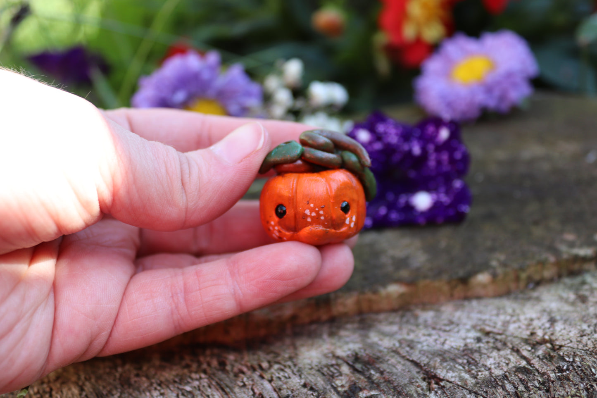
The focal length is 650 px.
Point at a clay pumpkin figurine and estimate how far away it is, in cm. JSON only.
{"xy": [316, 188], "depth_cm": 19.1}
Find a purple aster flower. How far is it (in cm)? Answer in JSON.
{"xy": [198, 86], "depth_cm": 29.4}
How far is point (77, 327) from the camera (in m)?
0.178
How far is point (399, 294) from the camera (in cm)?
21.3
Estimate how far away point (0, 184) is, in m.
0.164
